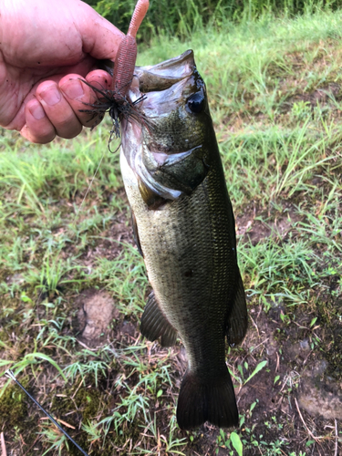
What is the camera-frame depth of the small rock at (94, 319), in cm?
47.4
